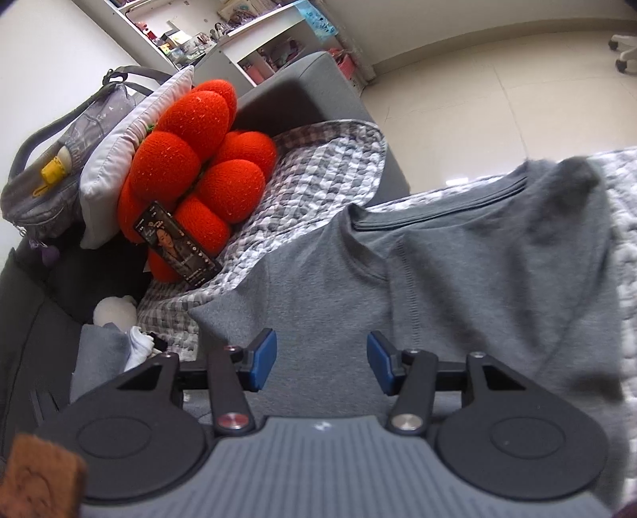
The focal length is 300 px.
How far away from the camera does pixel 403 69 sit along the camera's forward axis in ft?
5.029

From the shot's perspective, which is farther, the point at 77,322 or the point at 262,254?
the point at 77,322

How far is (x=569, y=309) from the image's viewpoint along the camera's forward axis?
12.6cm

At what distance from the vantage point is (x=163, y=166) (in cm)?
39.5

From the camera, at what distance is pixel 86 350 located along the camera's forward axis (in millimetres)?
363

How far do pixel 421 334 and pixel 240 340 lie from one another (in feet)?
0.588

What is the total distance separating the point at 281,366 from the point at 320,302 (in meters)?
0.065

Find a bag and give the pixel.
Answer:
(60, 159)

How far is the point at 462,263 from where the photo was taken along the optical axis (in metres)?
0.191

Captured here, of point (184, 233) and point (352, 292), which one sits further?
point (184, 233)

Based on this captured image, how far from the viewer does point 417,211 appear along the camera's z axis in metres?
0.260

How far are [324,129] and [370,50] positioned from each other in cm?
155.3

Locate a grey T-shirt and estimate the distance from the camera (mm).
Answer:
[478,279], 179 mm

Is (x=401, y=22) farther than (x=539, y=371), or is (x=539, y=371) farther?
(x=401, y=22)

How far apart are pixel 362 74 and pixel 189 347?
1885 millimetres

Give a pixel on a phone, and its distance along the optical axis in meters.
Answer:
[175,243], 0.433 meters

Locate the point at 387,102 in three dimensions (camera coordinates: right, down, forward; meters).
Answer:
(0.358, -0.857, 1.376)

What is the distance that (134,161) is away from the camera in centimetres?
40.0

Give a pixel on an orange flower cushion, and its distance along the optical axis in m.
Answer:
(191,159), 0.434 m

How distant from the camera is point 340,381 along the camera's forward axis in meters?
0.202

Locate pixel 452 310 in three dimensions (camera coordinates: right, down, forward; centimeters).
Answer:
(8.5, 3.0, 17.7)
